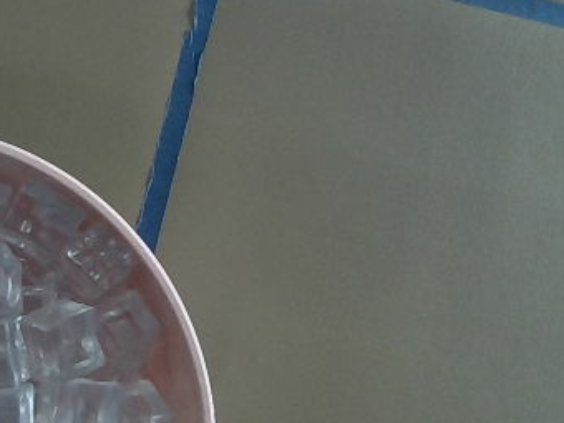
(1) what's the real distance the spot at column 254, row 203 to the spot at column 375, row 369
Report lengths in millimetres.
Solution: Just about 90 millimeters.
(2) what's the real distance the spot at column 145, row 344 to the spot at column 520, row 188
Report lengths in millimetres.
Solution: Just about 177 millimeters.
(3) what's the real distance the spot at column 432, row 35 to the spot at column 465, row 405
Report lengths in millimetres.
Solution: Just about 161 millimeters.
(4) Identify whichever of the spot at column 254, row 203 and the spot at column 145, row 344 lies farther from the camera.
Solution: It would be the spot at column 254, row 203.
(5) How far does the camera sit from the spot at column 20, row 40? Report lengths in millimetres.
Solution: It's 326 millimeters away.
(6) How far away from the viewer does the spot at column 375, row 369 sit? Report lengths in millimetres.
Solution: It's about 339 millimeters away.
